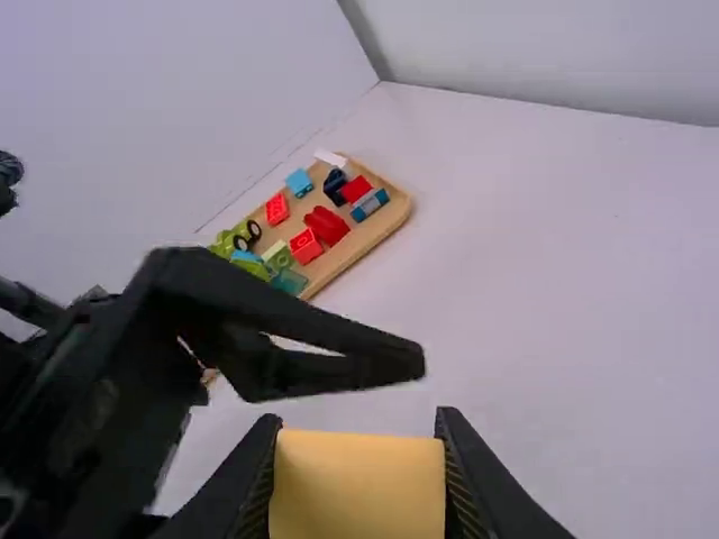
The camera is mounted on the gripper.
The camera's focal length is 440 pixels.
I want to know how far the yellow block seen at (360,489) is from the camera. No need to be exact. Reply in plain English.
From where the picture was taken, the yellow block seen at (360,489) is about 0.08 meters away.

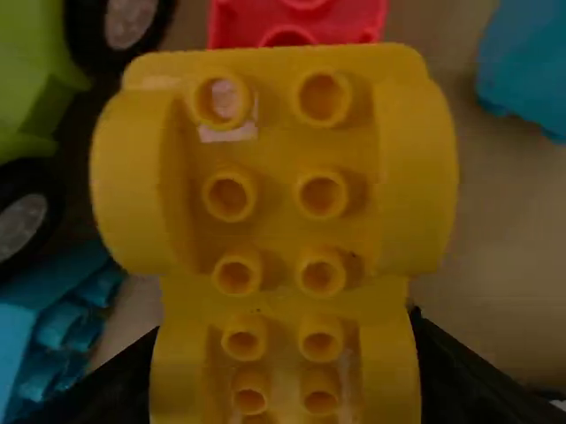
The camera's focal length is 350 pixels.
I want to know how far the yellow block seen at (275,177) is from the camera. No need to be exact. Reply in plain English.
From where the picture was taken, the yellow block seen at (275,177) is about 0.06 meters away.

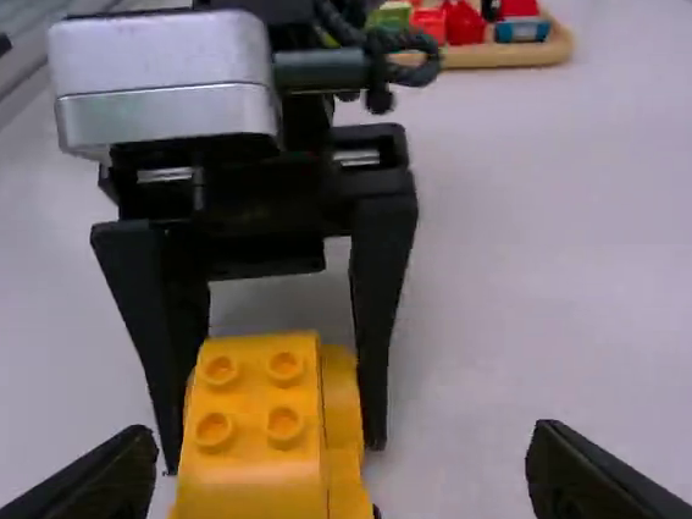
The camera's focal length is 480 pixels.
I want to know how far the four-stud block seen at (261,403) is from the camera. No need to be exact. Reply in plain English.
From where the picture was taken, the four-stud block seen at (261,403) is about 0.12 meters away.

